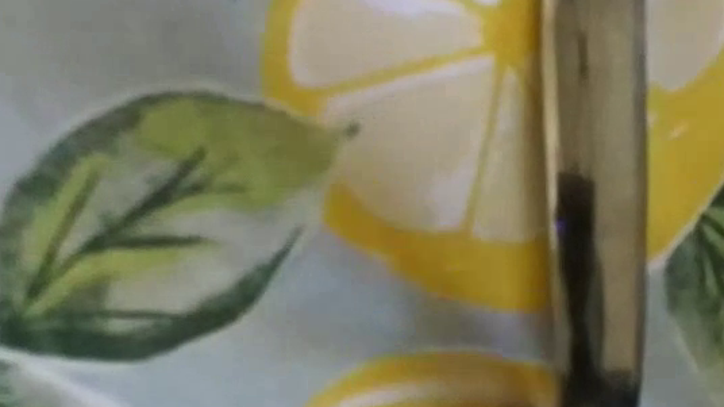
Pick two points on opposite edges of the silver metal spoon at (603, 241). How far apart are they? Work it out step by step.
True span ~ 1.6 cm
Edge pixels: (550, 240), (645, 242)
Apparent span = sqrt((645 - 550)**2 + (242 - 240)**2) = 95 px
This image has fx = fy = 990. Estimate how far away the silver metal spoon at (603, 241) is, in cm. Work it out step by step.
Distance = focal length * true span / apparent span = 990 * 1.6 / 95 = 16.7 cm
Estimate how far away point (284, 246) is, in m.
0.147
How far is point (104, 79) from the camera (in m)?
0.135
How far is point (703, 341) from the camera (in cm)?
16.8
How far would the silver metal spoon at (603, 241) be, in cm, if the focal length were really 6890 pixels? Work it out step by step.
Distance = focal length * true span / apparent span = 6890 * 1.6 / 95 = 116.0 cm
